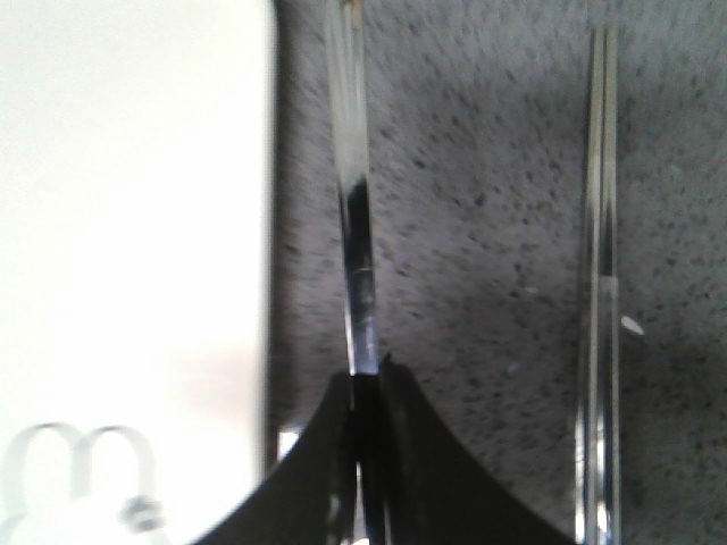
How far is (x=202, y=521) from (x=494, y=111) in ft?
0.52

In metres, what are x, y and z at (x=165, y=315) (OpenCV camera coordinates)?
(-0.063, 0.018, 0.181)

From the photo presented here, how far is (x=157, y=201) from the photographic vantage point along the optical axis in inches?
7.23

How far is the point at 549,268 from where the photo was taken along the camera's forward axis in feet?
0.56

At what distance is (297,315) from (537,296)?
0.246 feet

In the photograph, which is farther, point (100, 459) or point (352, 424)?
point (100, 459)

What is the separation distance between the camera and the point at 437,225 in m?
0.18

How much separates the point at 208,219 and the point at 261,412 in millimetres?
64

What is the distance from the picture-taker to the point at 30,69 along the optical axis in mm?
190

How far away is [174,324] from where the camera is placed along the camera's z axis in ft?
0.59

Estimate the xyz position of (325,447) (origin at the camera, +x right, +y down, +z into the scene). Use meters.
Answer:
(-0.005, 0.028, 0.084)

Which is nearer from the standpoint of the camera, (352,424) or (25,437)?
(352,424)

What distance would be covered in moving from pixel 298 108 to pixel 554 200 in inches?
3.40

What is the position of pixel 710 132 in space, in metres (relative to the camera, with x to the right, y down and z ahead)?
(0.106, -0.038, 0.170)

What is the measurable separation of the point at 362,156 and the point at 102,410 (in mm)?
116

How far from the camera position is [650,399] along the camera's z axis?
16.7 centimetres

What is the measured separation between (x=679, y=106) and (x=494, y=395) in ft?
0.34

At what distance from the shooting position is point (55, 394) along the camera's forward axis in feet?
0.60

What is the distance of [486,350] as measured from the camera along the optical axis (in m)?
0.17

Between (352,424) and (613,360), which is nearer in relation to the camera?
(352,424)

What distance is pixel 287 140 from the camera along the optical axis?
182 mm
